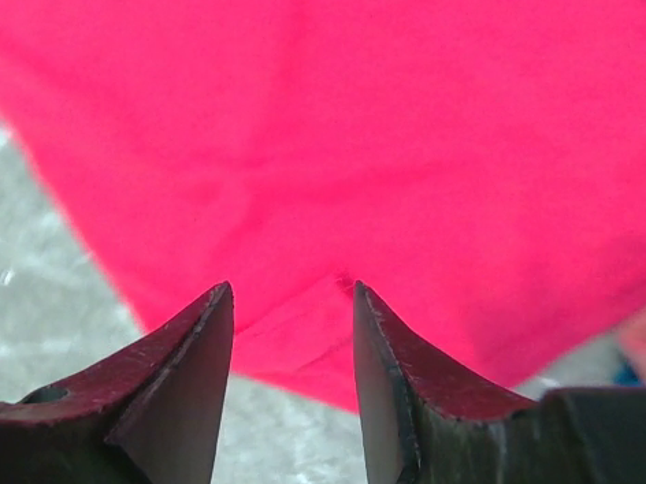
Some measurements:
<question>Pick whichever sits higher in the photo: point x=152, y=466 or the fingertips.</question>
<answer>the fingertips</answer>
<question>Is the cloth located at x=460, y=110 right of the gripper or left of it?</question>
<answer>right</answer>
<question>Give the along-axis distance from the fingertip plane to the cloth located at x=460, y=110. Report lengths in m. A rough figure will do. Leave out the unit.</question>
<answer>0.12</answer>
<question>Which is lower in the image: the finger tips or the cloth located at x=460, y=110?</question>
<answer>the finger tips</answer>
